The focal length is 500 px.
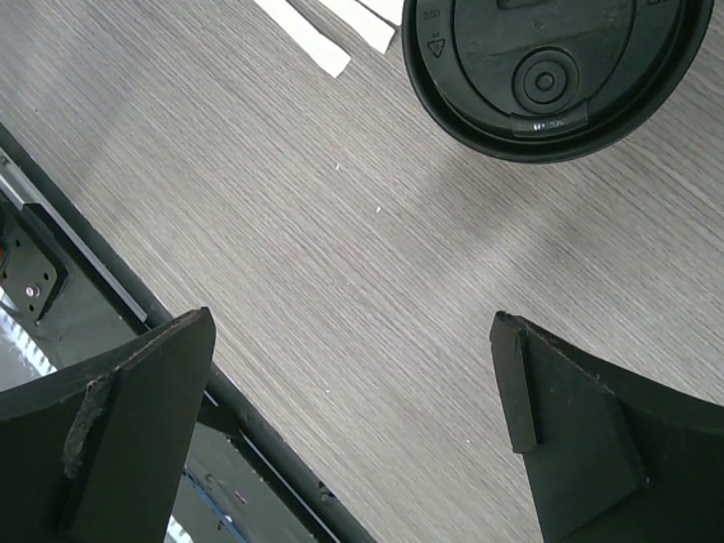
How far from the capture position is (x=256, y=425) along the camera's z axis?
0.381m

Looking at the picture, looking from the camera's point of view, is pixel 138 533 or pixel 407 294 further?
pixel 407 294

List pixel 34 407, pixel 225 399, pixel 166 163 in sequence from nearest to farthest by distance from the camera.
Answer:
pixel 34 407
pixel 166 163
pixel 225 399

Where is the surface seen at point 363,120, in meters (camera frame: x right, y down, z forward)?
(0.001, -0.084, 0.275)

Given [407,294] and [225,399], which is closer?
[407,294]

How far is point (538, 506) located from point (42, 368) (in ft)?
1.545

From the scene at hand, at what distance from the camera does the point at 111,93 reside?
13.68 inches

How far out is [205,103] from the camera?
0.316 meters

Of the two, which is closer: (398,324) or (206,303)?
(398,324)

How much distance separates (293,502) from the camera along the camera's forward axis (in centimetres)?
37.1

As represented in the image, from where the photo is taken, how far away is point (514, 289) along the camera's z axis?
0.858ft

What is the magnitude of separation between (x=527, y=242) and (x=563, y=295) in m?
0.032

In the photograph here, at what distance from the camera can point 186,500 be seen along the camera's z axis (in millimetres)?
406

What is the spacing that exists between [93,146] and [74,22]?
0.087 meters

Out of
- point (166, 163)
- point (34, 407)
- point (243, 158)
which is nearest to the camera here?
point (34, 407)

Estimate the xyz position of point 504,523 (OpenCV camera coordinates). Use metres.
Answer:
(0.084, 0.149, 0.295)

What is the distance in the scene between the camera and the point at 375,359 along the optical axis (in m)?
0.306

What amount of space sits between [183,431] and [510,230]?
188 mm

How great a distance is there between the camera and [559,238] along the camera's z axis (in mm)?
247

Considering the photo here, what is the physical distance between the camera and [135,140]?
1.140 feet

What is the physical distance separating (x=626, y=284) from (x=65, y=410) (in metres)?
0.238

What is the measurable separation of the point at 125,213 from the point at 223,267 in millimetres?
95

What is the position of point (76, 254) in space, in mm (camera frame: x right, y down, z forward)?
(-237, -14, 411)
